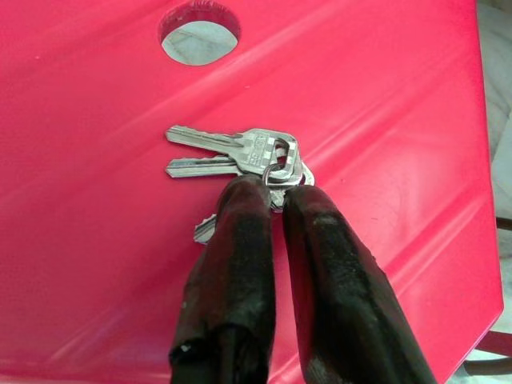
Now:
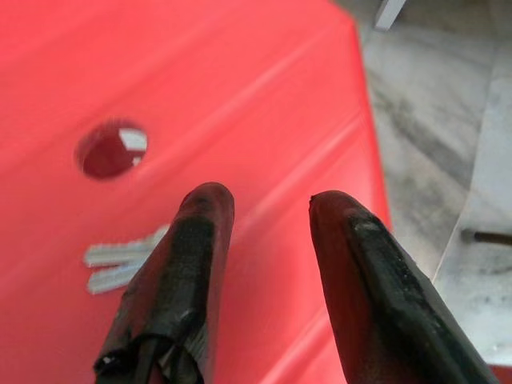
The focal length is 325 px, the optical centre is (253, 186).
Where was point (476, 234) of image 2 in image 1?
hidden
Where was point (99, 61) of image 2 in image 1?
out of view
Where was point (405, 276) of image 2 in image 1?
on the gripper
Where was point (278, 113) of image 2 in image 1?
[377, 24]
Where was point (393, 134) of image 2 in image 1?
hidden
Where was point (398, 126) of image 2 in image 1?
hidden
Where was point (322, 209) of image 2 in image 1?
on the gripper
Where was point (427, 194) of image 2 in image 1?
hidden
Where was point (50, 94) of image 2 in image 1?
out of view
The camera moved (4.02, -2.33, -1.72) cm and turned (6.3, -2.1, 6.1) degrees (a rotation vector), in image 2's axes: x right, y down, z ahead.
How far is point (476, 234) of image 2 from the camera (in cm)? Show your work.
Match in image 1: hidden, so can't triangulate
Estimated depth ≈ 63.7 cm
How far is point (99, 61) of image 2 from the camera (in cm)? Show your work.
Match in image 1: out of view, so can't triangulate
Estimated depth ≈ 16.7 cm
